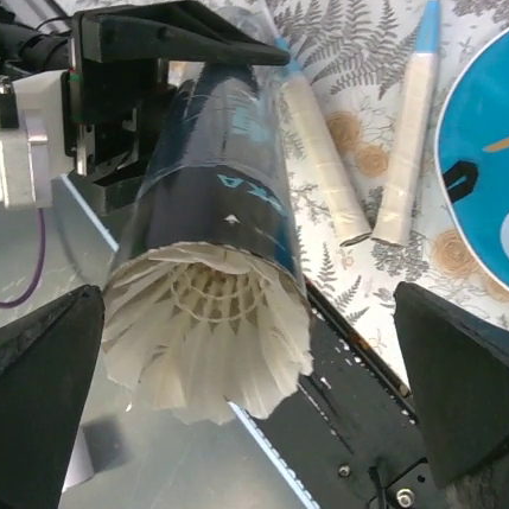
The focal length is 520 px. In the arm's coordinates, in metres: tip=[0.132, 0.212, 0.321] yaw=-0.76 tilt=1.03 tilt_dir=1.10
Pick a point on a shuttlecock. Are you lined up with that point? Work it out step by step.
Shuttlecock: at (205, 331)
Spot straight below the gripper: (262, 292)
Offset right in the image ≈ -0.020 m
Offset up in the image ≈ -0.012 m
Image right, in the arm's axes = (cos(yaw), sin(yaw)) = (cos(-0.76), sin(-0.76)) = (0.725, -0.689)
Image up, in the arm's axes = (-sin(yaw), cos(yaw)) = (0.689, 0.725)
Move = offset right * image right + offset up * image up = -0.020 * (0.725, -0.689) + (-0.012) * (0.689, 0.725) = (-0.023, 0.005) m
Goal = tip + move = (0.132, 0.212) + (-0.023, 0.005) = (0.109, 0.217) m
Distance to move = sqrt((-0.023)^2 + 0.005^2) = 0.024 m
Lined up (within 0.02 m)? 0.024 >= 0.02, so no
